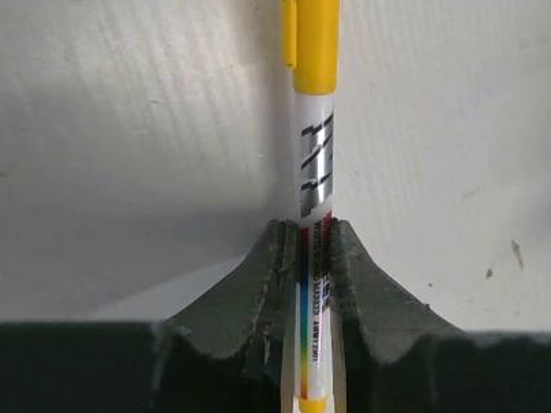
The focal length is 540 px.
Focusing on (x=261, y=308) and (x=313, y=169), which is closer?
(x=261, y=308)

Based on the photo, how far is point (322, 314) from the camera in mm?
151

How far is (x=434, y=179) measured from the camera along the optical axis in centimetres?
17.6

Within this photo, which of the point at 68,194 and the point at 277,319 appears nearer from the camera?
the point at 277,319

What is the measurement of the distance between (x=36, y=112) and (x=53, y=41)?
0.052 feet

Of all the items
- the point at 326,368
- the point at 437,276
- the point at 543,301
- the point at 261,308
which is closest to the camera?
the point at 261,308

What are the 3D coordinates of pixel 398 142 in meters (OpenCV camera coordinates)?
(0.039, -0.020, 0.165)

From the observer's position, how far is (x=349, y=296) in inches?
3.61

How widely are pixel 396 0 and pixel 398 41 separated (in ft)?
0.04

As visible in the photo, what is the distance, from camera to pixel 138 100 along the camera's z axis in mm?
127

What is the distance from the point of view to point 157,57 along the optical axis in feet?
0.41

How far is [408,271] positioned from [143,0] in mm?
119

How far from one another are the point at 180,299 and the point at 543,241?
150mm

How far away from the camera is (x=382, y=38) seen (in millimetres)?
152

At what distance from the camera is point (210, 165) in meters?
0.14

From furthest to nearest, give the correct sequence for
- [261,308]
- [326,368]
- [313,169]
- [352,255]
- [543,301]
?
[543,301] > [326,368] > [313,169] > [352,255] > [261,308]

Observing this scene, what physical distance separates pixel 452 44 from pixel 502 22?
0.02m

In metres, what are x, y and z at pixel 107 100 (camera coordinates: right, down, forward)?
(-0.038, -0.024, 0.123)

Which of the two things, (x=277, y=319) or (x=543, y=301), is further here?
(x=543, y=301)

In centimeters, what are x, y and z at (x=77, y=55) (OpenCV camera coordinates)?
(-4.3, -3.3, 11.8)

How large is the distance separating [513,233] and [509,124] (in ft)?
0.14

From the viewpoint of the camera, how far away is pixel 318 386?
0.529 feet

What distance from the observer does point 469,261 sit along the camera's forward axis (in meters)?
0.19
